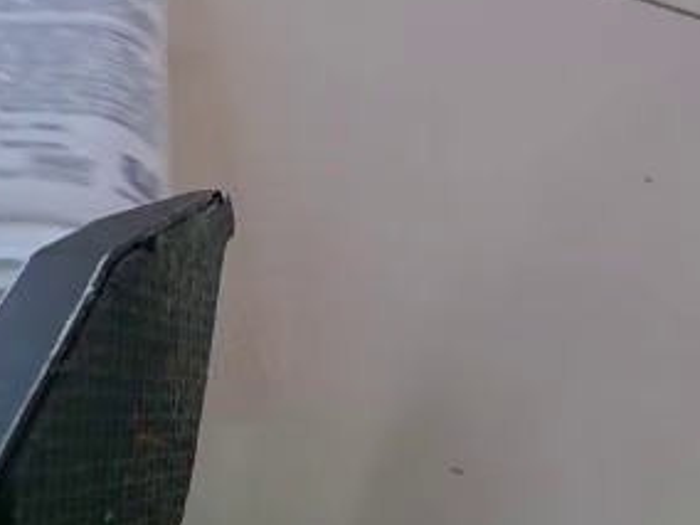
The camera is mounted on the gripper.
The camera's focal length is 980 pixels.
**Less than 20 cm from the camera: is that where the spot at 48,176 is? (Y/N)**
Y

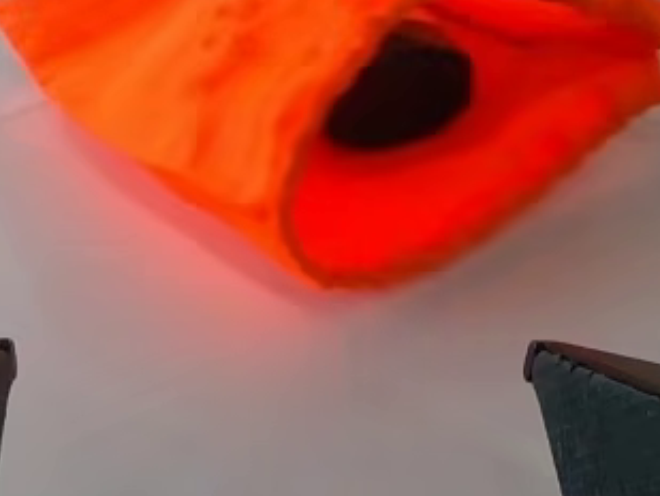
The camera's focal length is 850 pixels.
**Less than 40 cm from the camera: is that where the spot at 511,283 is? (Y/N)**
Y

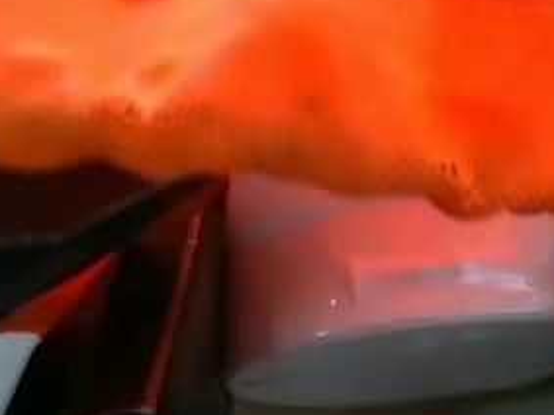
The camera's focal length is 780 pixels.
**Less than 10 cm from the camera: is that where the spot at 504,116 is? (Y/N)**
Y

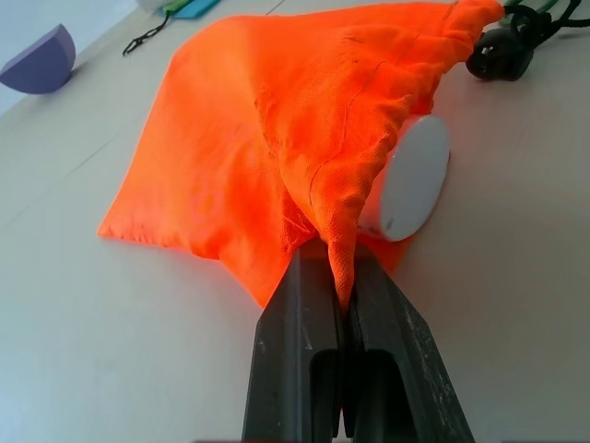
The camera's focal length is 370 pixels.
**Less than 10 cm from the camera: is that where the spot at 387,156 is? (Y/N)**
Y

